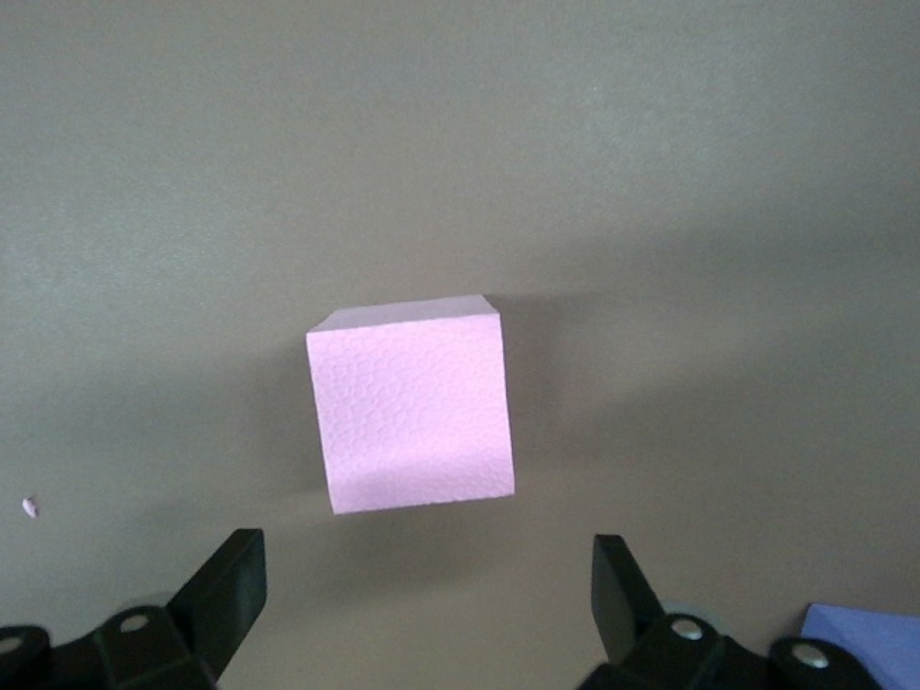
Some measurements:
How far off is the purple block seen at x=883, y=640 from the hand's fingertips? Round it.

The purple block seen at x=883, y=640 lies roughly 22 cm from the fingertips.

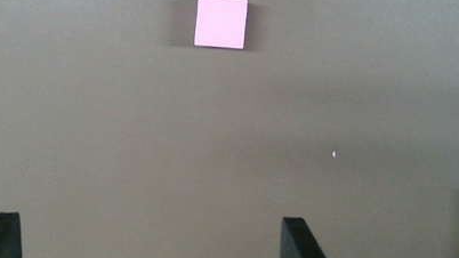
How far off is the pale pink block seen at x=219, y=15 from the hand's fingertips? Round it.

The pale pink block seen at x=219, y=15 lies roughly 40 cm from the fingertips.

